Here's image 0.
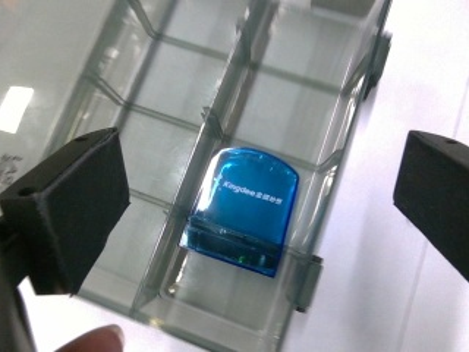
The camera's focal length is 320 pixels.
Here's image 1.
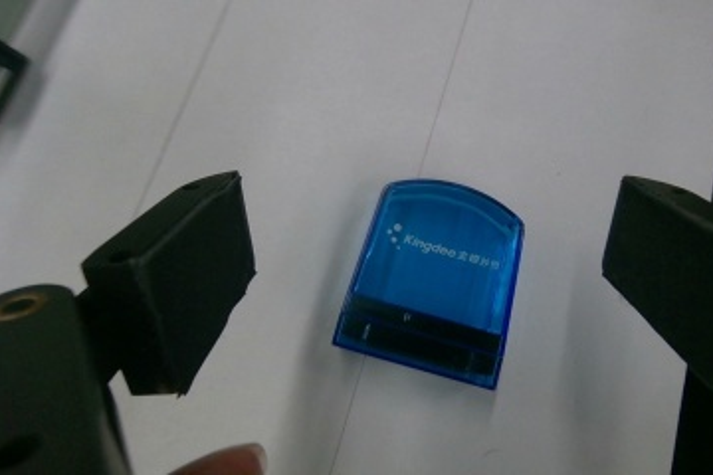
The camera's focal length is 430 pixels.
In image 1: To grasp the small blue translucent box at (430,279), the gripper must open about five centimetres.
